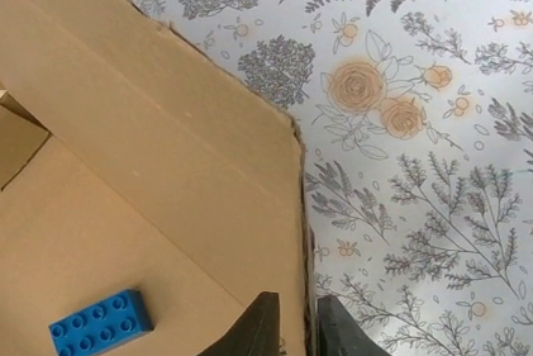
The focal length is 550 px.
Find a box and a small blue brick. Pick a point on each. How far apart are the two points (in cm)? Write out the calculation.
Box: pixel (99, 221), depth ≈ 40.7 cm
Small blue brick: pixel (110, 322), depth ≈ 37.6 cm
Gap in the image plane ≈ 7.3 cm
Depth gap = 40.7 - 37.6 = 3.1 cm
Total distance = √(gap in the image plane² + depth gap²) = √(7.3² + 3.1²) = 7.9 cm
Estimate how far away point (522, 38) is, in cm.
38.0
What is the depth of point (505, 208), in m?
0.366
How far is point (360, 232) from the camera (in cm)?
37.9
